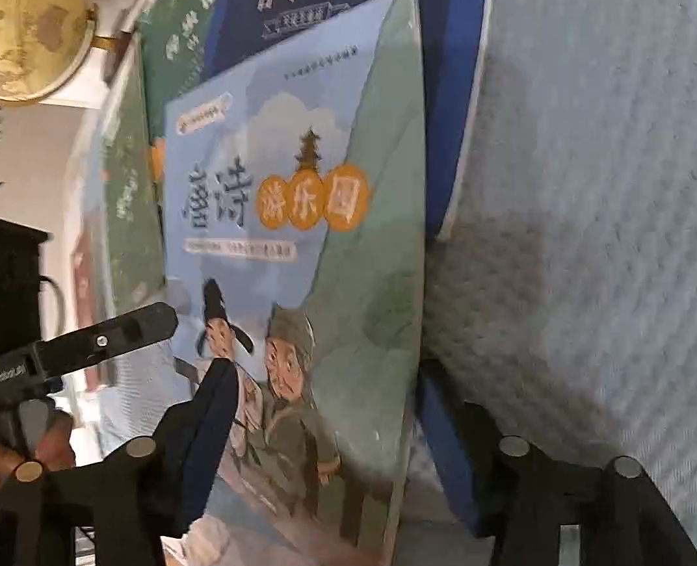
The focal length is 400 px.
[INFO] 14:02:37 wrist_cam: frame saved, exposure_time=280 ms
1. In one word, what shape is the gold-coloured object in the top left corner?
Round
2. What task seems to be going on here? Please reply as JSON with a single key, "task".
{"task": "picking up or handling a book with a gripper"}
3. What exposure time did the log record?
280 ms
4. How much farther from the viewer is point (x=133, y=127) than point (x=181, y=464)?
21.9 centimetres.
5. How far does the globe at (x=26, y=34) lie from the point of view of this shot?
28.9 centimetres.
6. Camera-to-woven blue mat at (x=644, y=196) range?
7.1 centimetres.
7. Work out how far the light-blue picture book at (x=306, y=261) is from the camera's viewpoint.
14.5 centimetres.
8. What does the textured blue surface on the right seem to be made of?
It seems to be made of a textured fabric.
